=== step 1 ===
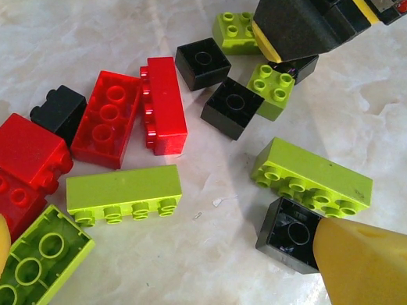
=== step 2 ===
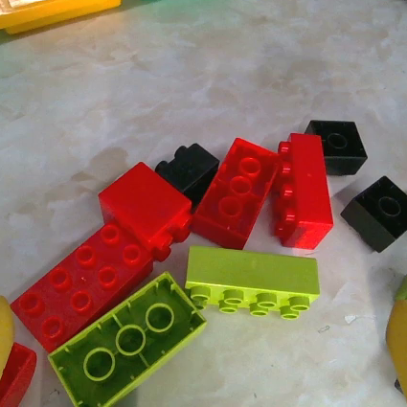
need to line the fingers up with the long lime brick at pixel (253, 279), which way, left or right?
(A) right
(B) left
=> A
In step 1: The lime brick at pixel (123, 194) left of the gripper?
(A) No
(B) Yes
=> B
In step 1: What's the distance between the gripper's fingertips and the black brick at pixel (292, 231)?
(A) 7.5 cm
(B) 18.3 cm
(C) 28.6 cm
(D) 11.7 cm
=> D
